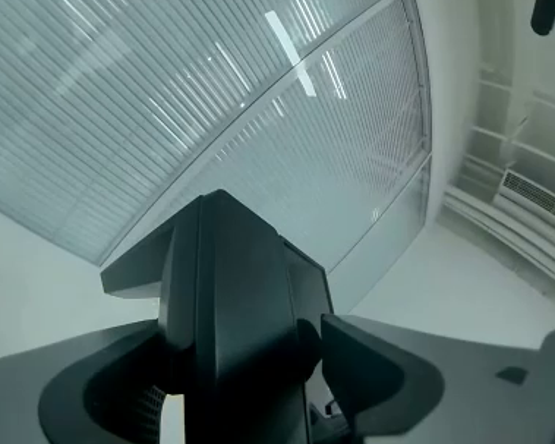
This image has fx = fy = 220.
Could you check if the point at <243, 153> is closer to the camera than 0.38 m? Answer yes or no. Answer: no
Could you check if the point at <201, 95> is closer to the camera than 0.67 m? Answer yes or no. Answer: yes
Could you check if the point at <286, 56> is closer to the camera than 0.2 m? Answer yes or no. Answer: no
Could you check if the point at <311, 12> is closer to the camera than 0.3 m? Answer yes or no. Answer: no
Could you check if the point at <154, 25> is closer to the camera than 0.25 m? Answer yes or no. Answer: no
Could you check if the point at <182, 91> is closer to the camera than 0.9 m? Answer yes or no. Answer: yes
